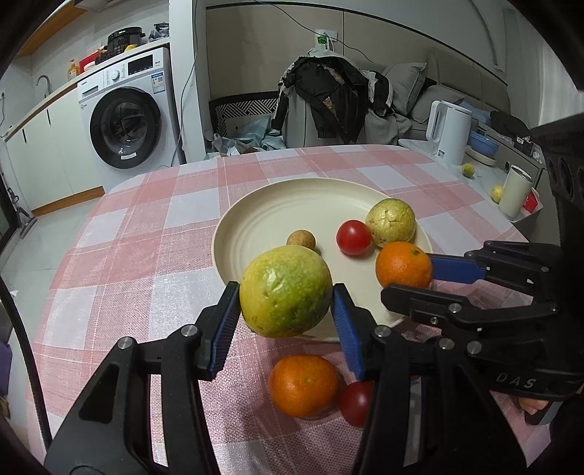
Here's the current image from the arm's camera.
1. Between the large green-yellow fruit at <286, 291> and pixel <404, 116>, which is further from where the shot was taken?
pixel <404, 116>
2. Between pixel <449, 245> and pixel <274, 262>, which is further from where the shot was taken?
pixel <449, 245>
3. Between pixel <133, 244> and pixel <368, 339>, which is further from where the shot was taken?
pixel <133, 244>
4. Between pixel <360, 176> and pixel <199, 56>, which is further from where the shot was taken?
pixel <199, 56>
